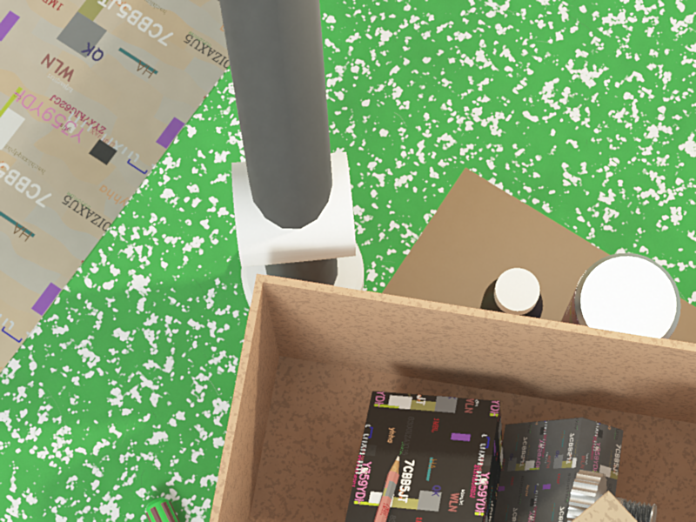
> Find the depth of the spot at [510, 432]. Tell me briefly.
1.26m.
> Along the viewing direction, how far away is the spot at [338, 97]? Tell me briefly.
That's 1.36m.
> Tell me the distance between the camera and the spot at [458, 63]. Tell me briefly.
Estimated at 1.37m.
> Distance of the spot at [695, 123] from the lens? Tell me briefly.
That's 1.35m.
> What's the distance to the spot at [140, 242] from the camera position? Tell me briefly.
That's 1.33m.
> how far between the spot at [458, 63] and the spot at [510, 432]
Tell me briefly.
Approximately 0.30m.
> Give me the range from the camera to the spot at [526, 374]. Tell me briefly.
The depth is 1.22m.
